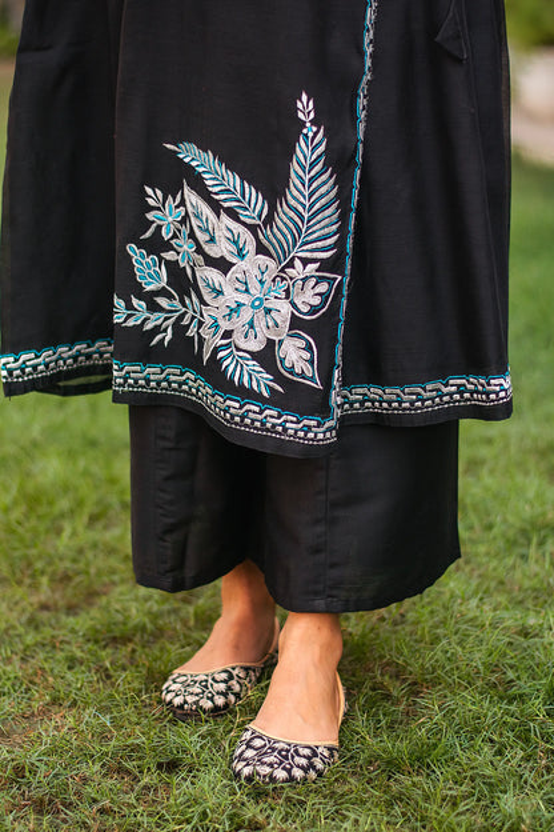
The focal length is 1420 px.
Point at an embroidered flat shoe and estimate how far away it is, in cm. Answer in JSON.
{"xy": [215, 687], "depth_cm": 136.8}
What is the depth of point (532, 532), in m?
1.737
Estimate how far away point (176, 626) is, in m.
1.558
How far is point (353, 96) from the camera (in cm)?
112.4
